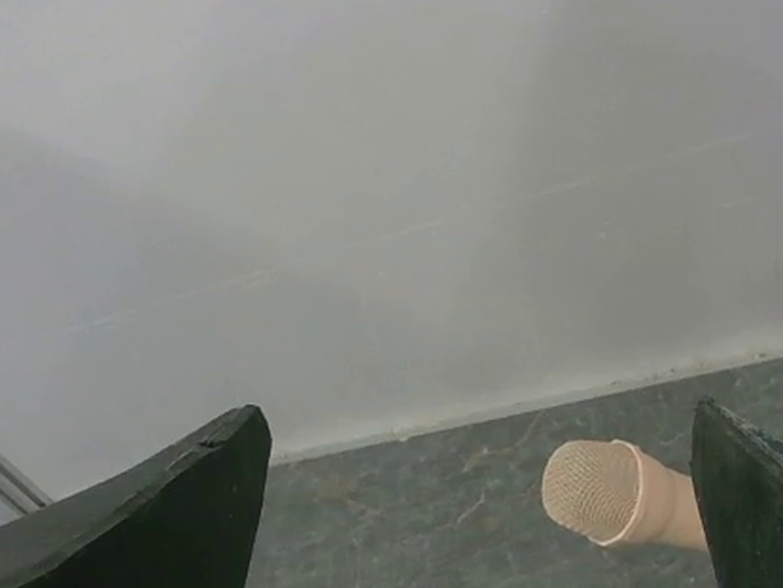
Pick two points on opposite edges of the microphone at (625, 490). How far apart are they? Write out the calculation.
Physical span ≈ 4.6 cm
Edges: (622, 542), (628, 442)
Span in the image = √((628 − 622)² + (542 − 442)²) = 100 px
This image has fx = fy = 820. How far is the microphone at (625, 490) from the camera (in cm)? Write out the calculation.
Distance from the camera = focal length × physical span ÷ span in the image = 820 × 4.6 ÷ 100 = 37.7 cm
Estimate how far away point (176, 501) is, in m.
0.104
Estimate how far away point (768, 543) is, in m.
0.108
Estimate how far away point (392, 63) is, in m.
0.687
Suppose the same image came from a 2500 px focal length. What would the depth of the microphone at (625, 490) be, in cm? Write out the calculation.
Distance from the camera = focal length × physical span ÷ span in the image = 2500 × 4.6 ÷ 100 = 115.0 cm
